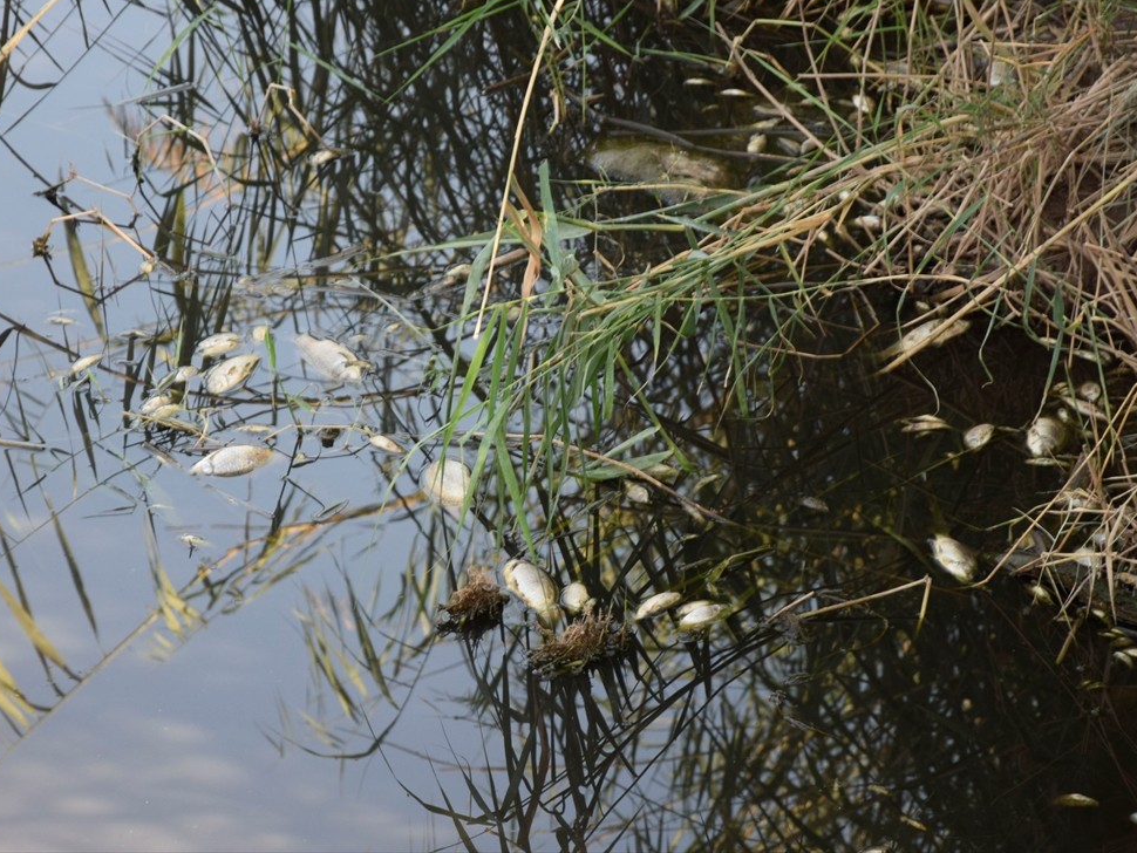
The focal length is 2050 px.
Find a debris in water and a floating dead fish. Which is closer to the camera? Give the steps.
Debris in water: at (580, 647), depth ≈ 239.8 cm
Floating dead fish: at (660, 166), depth ≈ 331.0 cm
Compare the depths: 239.8 < 331.0
Answer: debris in water
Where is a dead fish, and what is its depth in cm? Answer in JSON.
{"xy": [926, 336], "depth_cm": 285.8}
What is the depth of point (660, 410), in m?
2.807
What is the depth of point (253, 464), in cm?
269.0
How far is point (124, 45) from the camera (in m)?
3.640
